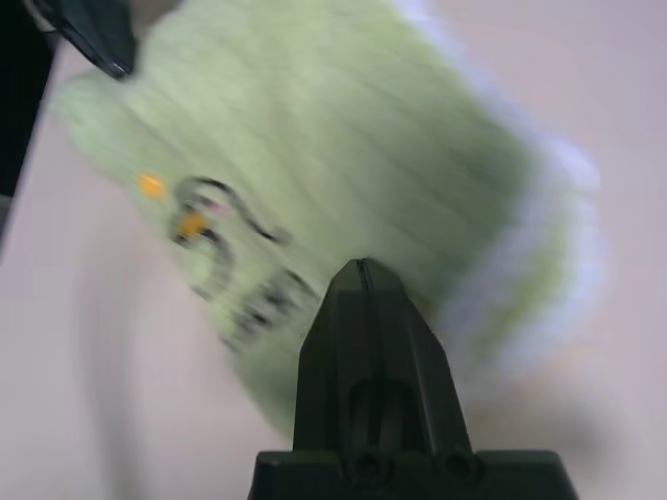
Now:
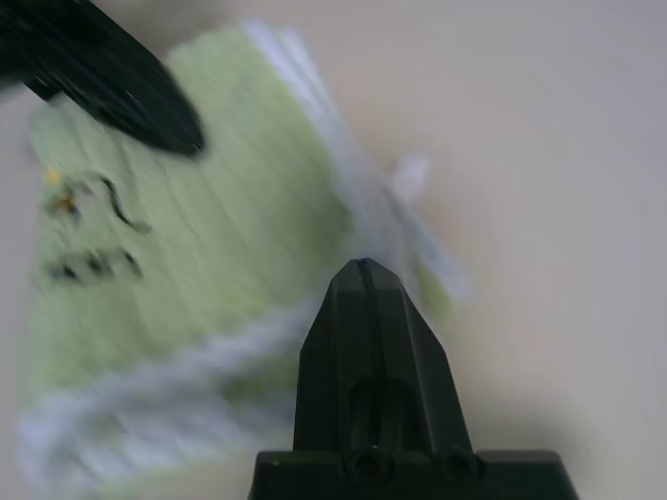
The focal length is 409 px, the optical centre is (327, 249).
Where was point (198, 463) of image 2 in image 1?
hidden
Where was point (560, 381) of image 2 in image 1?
out of view
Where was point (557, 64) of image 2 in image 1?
out of view
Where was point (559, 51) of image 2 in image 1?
out of view
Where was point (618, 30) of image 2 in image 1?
out of view
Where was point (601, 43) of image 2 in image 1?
out of view
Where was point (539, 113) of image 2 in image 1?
out of view
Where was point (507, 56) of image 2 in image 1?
out of view
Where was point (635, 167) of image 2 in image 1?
out of view
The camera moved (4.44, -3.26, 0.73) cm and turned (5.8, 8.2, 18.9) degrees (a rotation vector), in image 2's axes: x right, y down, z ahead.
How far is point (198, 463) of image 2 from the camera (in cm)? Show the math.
In image 1: hidden, so can't triangulate
Estimated depth ≈ 12.5 cm
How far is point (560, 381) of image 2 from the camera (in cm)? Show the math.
In image 1: out of view, so can't triangulate
Estimated depth ≈ 12.6 cm
